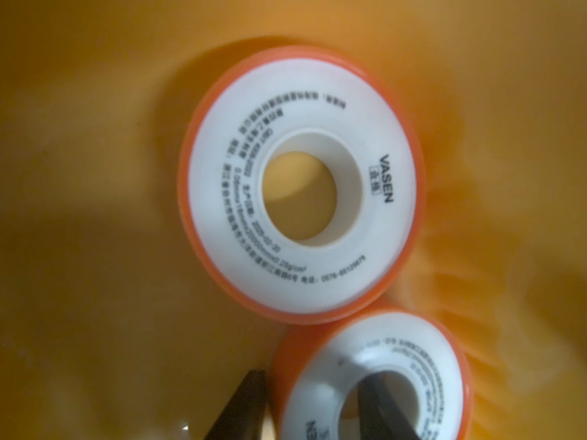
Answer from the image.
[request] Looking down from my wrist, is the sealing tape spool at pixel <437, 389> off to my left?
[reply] No
